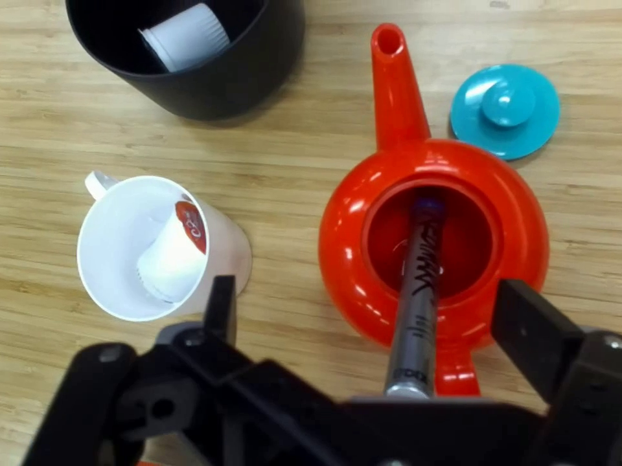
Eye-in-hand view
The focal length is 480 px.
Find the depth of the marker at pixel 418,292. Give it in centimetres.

18.3 cm

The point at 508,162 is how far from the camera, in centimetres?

28.1 cm

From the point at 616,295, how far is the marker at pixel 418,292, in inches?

5.7 in

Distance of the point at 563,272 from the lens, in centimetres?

26.9 cm

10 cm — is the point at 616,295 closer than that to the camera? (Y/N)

N

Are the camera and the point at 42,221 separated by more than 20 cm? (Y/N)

Y

